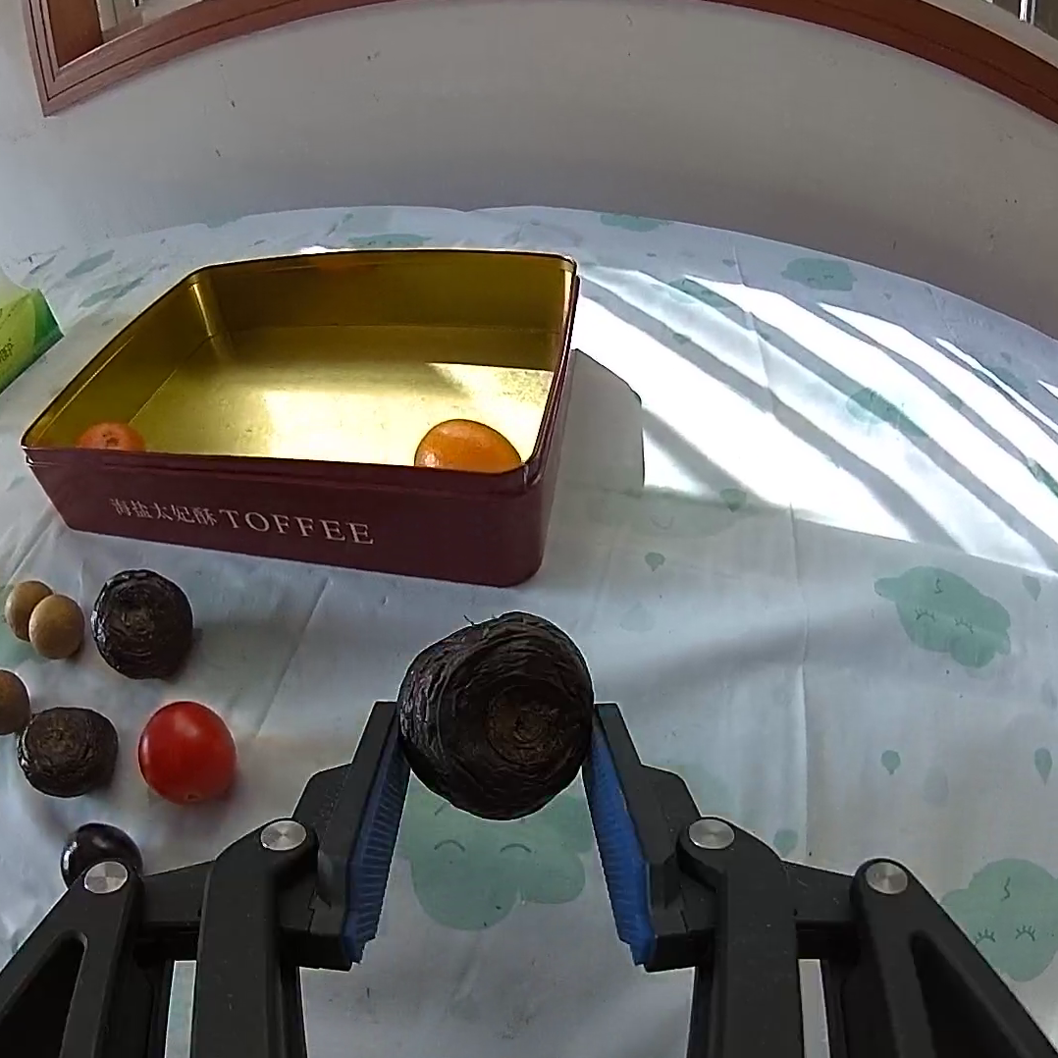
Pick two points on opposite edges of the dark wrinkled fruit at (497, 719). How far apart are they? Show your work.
Physical size ≈ 3.7 cm
Opposite edges: (465, 627), (531, 814)
Size in the image = √((531 − 465)² + (814 − 627)²) = 198 px
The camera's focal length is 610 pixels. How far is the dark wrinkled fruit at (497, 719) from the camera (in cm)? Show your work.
Distance = focal length × physical size / size in the image = 610 × 3.7 / 198 = 11.4 cm
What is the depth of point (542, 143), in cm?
50.9
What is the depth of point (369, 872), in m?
0.078
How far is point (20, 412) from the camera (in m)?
0.319
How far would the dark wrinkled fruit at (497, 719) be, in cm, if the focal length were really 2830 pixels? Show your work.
Distance = focal length × physical size / size in the image = 2830 × 3.7 / 198 = 52.9 cm
